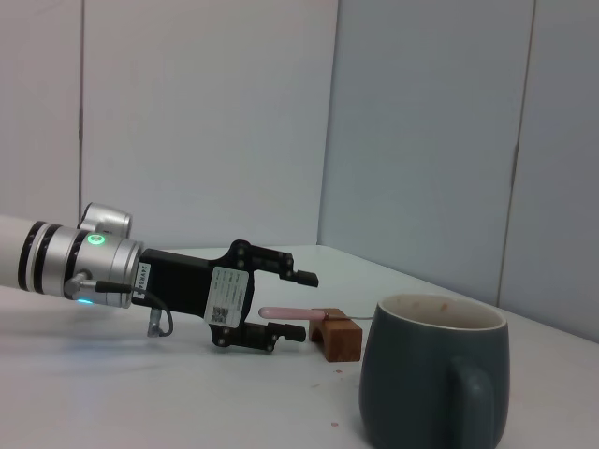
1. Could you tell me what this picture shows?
A robot arm with a black two-fingered gripper reaches toward a thin tool with a pink handle resting by a brown block on a white table, with a dark mug in the foreground.
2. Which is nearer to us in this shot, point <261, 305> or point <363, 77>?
In the depth comparison of point <261, 305> and point <363, 77>, the closer one is point <261, 305>.
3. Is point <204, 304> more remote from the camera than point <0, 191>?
no
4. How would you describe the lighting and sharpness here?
Soft, slightly dim indoor light; a bit grainy
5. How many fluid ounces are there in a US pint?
16 US fluid ounces
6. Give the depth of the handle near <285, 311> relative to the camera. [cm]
As far as I can tell, the handle near <285, 311> is 48.8 cm from the camera.
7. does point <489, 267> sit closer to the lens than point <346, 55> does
yes
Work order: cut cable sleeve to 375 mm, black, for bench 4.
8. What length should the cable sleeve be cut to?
375 mm
